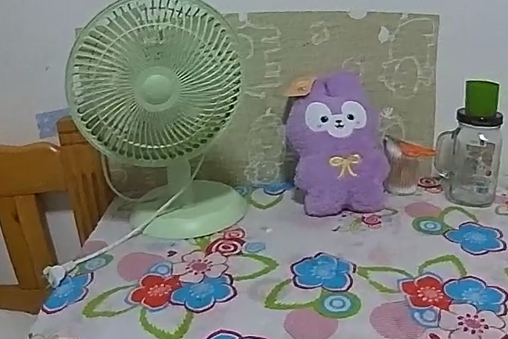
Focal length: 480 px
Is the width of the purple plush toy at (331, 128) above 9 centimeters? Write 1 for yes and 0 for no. 1
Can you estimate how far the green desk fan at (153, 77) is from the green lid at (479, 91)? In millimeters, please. Approx. 450 millimeters
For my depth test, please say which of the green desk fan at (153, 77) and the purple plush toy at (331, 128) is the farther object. The purple plush toy
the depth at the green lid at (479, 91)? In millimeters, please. Approx. 648 millimeters
